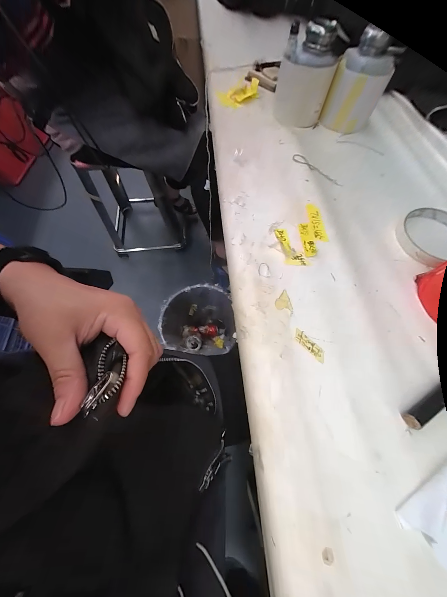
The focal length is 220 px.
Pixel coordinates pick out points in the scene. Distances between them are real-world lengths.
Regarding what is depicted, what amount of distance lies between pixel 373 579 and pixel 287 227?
294 millimetres

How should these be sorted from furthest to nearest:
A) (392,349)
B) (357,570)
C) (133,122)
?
(133,122), (392,349), (357,570)

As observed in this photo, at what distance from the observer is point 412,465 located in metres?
0.16

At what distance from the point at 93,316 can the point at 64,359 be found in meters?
0.03

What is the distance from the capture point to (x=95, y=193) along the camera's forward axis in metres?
0.85

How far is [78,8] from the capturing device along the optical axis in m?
0.44

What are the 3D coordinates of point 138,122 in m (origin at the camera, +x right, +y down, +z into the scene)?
(-0.225, -0.469, 0.577)

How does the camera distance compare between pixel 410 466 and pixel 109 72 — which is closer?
pixel 410 466

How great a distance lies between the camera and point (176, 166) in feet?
2.15

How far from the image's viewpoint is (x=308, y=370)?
193 mm

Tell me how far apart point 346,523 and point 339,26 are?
537 mm

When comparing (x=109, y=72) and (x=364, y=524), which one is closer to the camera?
(x=364, y=524)

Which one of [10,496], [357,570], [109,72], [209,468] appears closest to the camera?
[10,496]

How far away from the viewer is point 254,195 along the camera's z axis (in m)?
0.29

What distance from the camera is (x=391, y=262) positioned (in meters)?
0.25

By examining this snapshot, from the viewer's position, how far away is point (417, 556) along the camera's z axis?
14.1cm

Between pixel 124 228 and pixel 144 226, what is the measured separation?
0.14 meters

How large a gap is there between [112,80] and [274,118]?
434mm

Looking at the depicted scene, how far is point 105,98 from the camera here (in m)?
0.54

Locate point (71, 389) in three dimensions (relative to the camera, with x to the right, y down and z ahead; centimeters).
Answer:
(-9.7, 5.8, 13.9)

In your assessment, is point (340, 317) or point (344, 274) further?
point (344, 274)

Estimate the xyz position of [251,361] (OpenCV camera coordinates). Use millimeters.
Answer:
(25, 58, 198)
